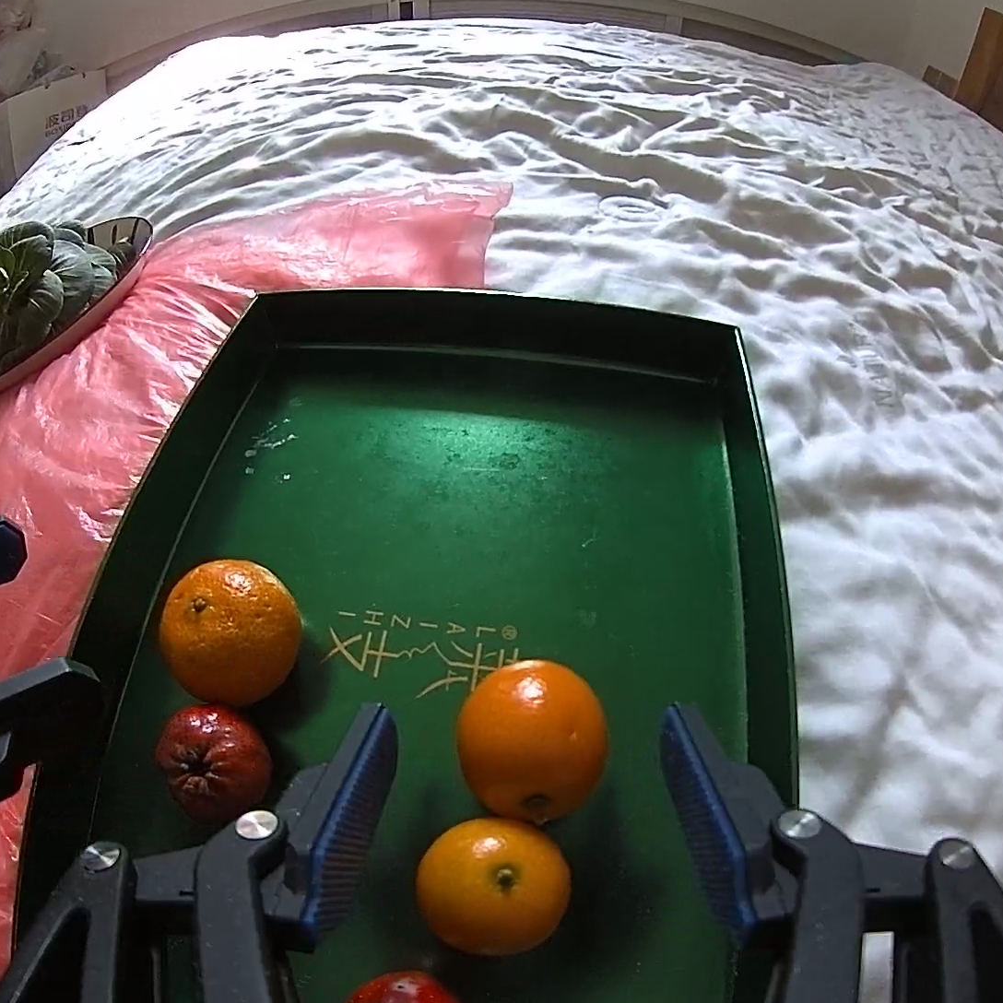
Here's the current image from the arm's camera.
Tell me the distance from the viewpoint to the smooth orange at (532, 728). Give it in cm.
Roughly 13 centimetres from the viewpoint.
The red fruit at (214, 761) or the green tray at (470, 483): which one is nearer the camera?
The red fruit sits closer.
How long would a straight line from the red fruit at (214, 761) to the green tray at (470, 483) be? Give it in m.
It's about 0.13 metres.
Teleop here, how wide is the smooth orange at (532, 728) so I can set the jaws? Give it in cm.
I'd say 4 centimetres.
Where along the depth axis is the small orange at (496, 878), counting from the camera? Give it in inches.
It's 4 inches away.
